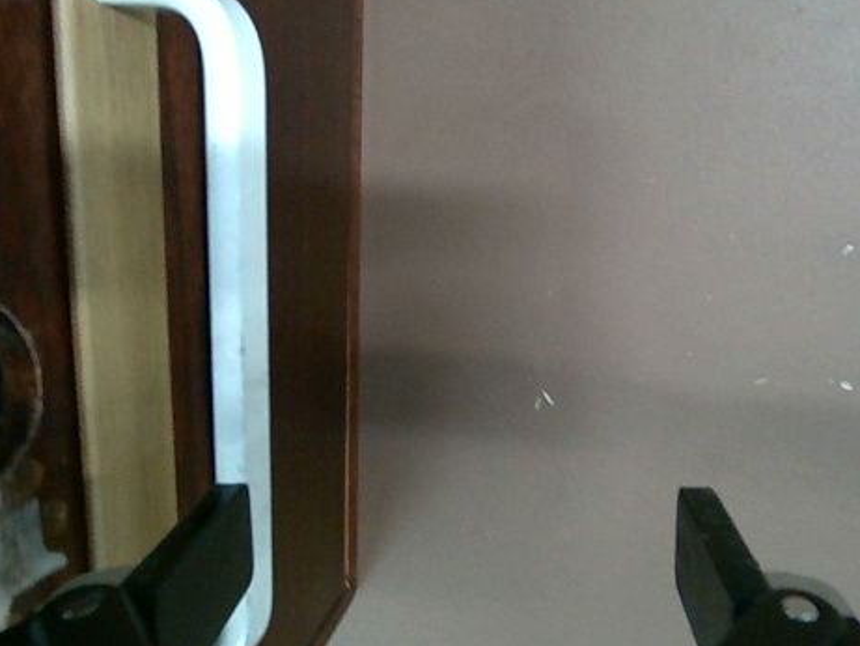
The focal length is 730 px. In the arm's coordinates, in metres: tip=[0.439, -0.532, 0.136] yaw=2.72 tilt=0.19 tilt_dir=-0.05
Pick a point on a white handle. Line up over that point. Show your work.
White handle: at (232, 55)
Spot straight below the gripper: (546, 347)
Error right in the picture: about -0.042 m
Error up in the picture: about 0.104 m
Picture right, in the arm's axes = (cos(yaw), sin(yaw)) = (cos(2.72), sin(2.72)) = (-0.912, 0.409)
Picture up, in the arm's axes = (-sin(yaw), cos(yaw)) = (-0.409, -0.912)
Move = error right * picture right + error up * picture up = -0.042 * (-0.912, 0.409) + 0.104 * (-0.409, -0.912) = (-0.004, -0.112) m
New position = tip + move = (0.439, -0.532) + (-0.004, -0.112) = (0.435, -0.644) m
Length of the move = sqrt((-0.004)^2 + (-0.112)^2) = 0.112 m
Lined up to begin with (within 0.02 m)? 0.112 >= 0.02, so no
